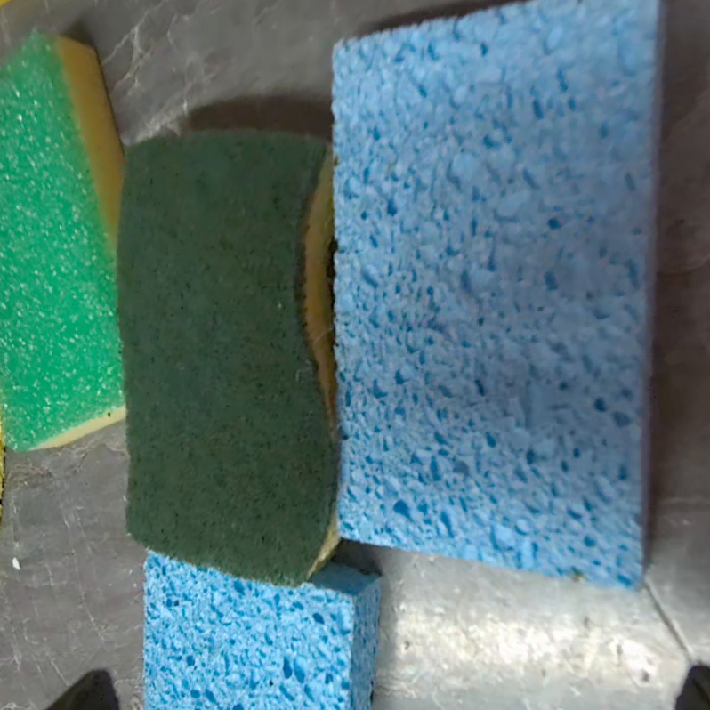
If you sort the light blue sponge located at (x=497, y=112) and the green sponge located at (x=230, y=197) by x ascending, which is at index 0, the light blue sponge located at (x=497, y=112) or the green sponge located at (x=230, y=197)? The green sponge.
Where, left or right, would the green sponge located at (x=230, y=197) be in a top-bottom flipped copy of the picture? Left.
